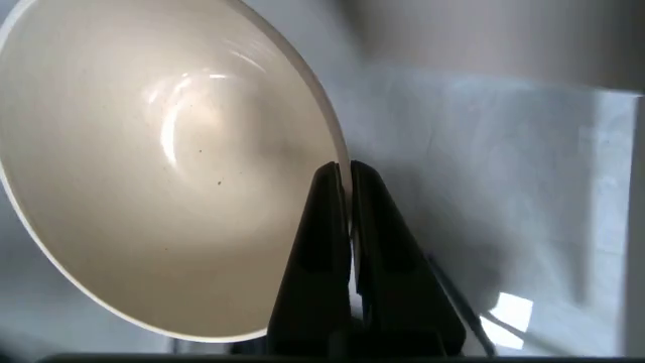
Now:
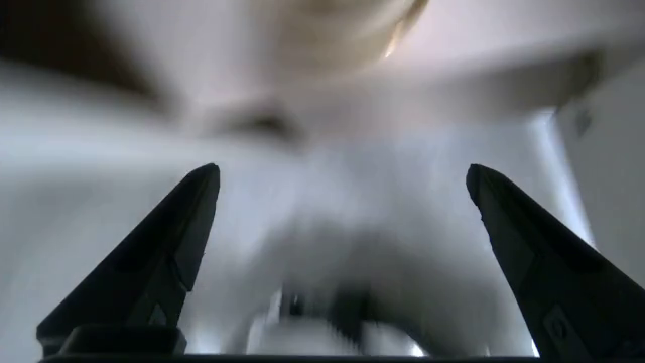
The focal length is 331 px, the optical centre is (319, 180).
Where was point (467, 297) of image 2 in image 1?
[473, 251]
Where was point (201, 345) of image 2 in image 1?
hidden
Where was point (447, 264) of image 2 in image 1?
[466, 216]
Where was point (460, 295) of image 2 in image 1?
[467, 248]
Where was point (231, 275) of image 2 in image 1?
hidden
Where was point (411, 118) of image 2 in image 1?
[505, 54]
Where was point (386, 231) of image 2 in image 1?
[416, 169]
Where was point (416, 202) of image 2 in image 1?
[458, 148]
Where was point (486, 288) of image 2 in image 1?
[495, 248]
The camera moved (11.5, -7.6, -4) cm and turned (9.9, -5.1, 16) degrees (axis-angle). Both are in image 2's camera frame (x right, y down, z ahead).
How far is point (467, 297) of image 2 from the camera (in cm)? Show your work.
Match in image 1: (473, 251)
Lens distortion: small
With the camera's turn undone = (473, 251) rotated by (-9.9, 5.1, -16) degrees = (542, 263)
Disparity in x = 542 - 467 = 75 px
Pixels from centre = 542 - 319 = 223 px
Depth = (focal length * move right - pixels from centre * move ahead) / disparity = (331 * 11.5 - 223 * (-4)) / 75 = (3806.5 - (-892)) / 75 = 4698.5 / 75 = 62.6 cm
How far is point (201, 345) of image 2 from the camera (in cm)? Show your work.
Match in image 1: hidden, so can't triangulate
Estimated depth ~ 89.8 cm
